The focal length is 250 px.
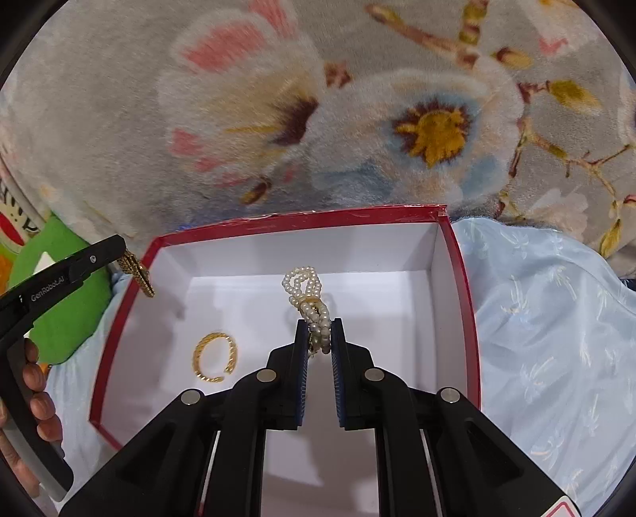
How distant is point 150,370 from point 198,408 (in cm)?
25.7

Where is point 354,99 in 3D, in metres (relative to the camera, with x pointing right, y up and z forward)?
(0.028, 0.133, 0.161)

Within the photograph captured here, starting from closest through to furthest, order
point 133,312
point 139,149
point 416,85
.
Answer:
1. point 416,85
2. point 139,149
3. point 133,312

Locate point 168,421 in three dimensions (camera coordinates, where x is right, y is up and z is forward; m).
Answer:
(-0.045, -0.046, 0.052)

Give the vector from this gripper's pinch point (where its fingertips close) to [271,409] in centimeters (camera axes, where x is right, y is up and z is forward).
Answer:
(-1.6, -0.8, -6.2)

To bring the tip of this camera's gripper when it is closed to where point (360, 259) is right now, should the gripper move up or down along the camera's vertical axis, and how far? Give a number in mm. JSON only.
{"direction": "up", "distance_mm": 44}

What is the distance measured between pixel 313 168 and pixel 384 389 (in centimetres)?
21.1

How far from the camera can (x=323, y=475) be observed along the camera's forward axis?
156mm

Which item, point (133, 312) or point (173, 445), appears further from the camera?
point (133, 312)

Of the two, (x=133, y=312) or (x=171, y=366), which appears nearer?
(x=133, y=312)

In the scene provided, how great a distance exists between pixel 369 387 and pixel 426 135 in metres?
0.196

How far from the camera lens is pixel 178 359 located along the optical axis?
25.3 cm

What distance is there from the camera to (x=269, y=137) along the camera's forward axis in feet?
0.649

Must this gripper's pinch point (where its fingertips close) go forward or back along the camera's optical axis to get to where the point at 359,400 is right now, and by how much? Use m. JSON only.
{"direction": "back", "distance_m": 0.058}

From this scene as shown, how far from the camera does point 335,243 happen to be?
0.743 ft

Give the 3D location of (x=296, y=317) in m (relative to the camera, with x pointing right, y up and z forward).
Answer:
(-0.024, -0.051, 0.251)

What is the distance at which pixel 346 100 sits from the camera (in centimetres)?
16.2

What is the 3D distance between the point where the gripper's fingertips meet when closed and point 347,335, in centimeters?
10.5

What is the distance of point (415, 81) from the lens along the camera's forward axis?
0.443ft

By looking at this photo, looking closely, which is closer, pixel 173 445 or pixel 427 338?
pixel 173 445

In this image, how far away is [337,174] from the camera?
0.237 metres

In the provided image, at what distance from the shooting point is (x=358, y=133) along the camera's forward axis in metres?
0.190

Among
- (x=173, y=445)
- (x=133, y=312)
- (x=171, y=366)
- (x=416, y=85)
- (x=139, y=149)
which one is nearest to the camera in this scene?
(x=173, y=445)

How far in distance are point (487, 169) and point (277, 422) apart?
0.876ft

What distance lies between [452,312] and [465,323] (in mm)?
27

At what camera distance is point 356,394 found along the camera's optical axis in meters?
0.073

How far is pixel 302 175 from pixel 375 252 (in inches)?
4.20
